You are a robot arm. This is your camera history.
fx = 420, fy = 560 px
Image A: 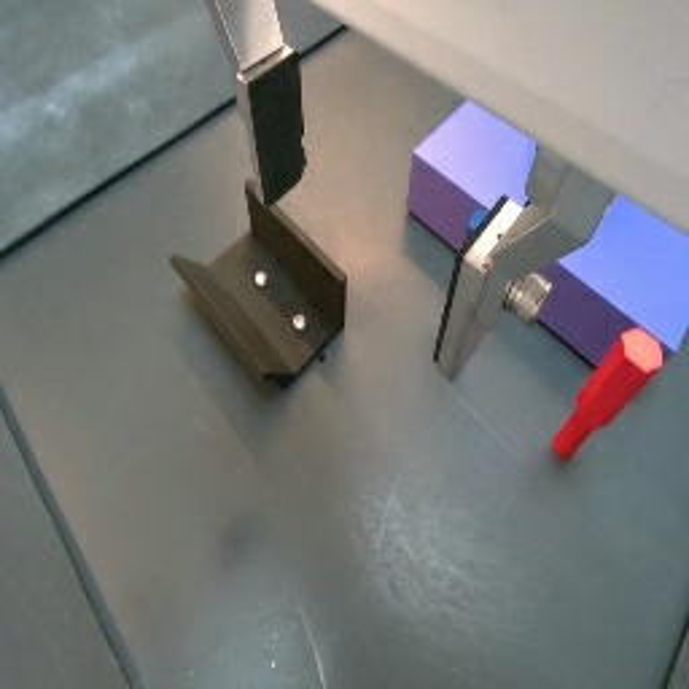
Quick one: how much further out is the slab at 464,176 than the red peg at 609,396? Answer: Around 111 millimetres, I think.
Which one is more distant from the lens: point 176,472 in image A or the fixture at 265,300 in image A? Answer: The fixture at 265,300 in image A is the farther one.
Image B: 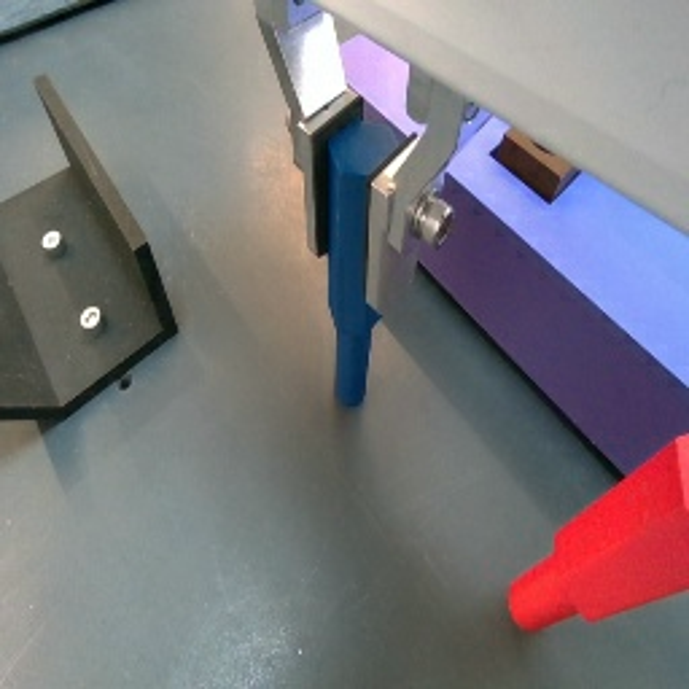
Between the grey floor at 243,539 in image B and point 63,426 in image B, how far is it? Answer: Approximately 93 millimetres.
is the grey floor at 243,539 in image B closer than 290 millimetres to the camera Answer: yep
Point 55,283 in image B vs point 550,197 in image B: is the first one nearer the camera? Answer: nope
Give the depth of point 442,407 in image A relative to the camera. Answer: It's 324 millimetres away.
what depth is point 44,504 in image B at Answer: I'd estimate 173 millimetres.
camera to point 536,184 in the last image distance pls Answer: Looks like 185 millimetres.
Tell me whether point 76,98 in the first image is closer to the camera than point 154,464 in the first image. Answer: nope
